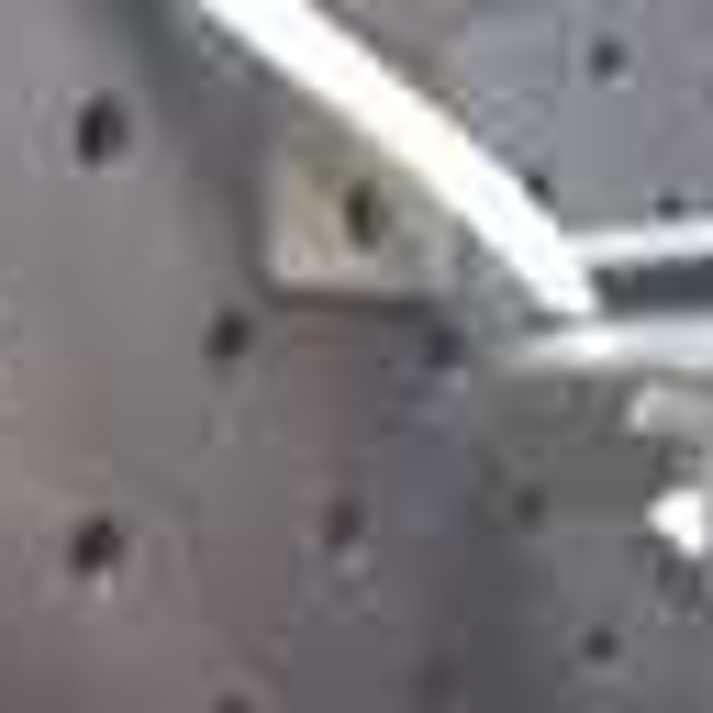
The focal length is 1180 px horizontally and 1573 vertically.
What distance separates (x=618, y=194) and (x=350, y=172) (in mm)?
56

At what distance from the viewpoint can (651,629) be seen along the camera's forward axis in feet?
0.606

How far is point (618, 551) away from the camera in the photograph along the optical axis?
0.179 m

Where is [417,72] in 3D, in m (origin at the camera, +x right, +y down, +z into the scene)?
(0.008, -0.028, 0.152)

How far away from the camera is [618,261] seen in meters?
0.135

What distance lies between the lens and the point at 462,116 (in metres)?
0.158

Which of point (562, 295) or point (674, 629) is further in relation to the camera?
point (674, 629)

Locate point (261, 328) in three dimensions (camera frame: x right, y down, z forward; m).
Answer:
(-0.011, -0.002, 0.137)

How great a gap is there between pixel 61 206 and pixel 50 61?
12 mm

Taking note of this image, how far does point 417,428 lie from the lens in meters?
0.152

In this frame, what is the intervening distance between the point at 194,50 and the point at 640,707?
108mm

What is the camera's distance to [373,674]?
0.485 feet

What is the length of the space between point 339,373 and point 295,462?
0.010 meters

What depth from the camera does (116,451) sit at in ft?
0.411

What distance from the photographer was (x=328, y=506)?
0.470 ft

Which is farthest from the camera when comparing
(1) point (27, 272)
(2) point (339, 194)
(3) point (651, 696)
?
(3) point (651, 696)

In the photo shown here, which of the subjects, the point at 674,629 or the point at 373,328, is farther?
the point at 674,629

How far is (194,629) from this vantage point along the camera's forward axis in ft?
0.431

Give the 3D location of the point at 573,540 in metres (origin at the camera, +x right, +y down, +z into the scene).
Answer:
(0.032, 0.021, 0.172)

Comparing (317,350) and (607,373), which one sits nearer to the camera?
(607,373)

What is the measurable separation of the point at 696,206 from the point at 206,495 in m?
0.101

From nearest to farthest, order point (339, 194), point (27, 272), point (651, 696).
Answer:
point (27, 272) → point (339, 194) → point (651, 696)

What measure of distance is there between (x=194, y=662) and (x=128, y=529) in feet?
0.048
